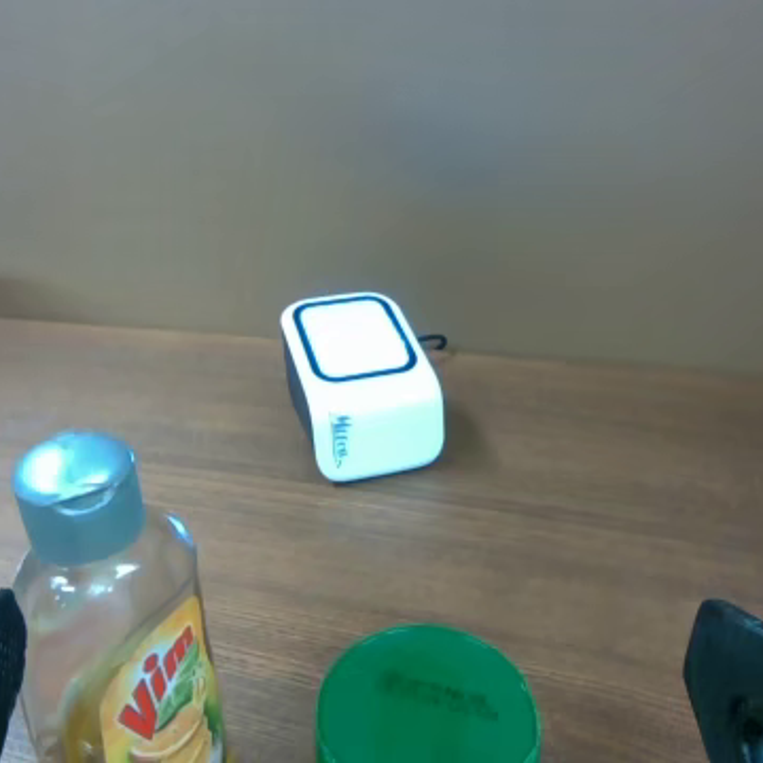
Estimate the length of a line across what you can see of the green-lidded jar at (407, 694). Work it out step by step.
True size ≈ 6.3 cm
Opposite edges: (321, 694), (530, 694)
Size in the image = 530 − 321 = 209 px
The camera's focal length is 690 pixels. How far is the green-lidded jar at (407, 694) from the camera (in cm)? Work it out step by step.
Distance from the camera = focal length × true size / size in the image = 690 × 6.3 / 209 = 20.8 cm
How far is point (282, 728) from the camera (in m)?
0.29
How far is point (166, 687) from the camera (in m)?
0.20
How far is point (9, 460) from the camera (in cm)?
49.0
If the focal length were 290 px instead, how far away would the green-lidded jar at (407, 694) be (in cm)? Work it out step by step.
Distance from the camera = focal length × true size / size in the image = 290 × 6.3 / 209 = 8.7 cm
